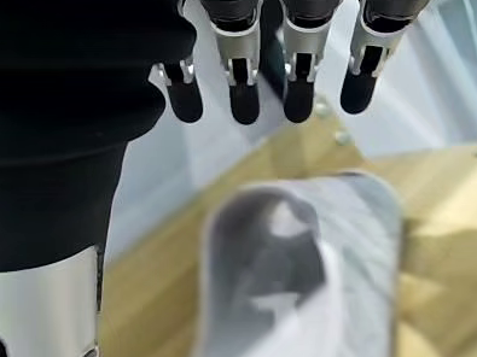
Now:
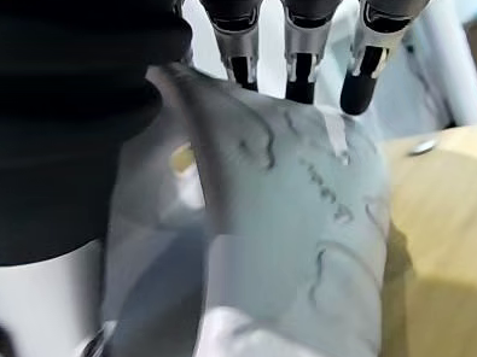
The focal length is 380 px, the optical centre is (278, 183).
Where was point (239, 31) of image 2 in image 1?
on the gripper
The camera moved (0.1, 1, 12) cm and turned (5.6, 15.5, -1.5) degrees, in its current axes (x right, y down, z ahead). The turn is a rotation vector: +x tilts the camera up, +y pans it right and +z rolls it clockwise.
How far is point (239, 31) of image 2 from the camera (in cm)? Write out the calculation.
Same point in image 1: it moves with the camera, so can't triangulate
Depth ≈ 12.3 cm
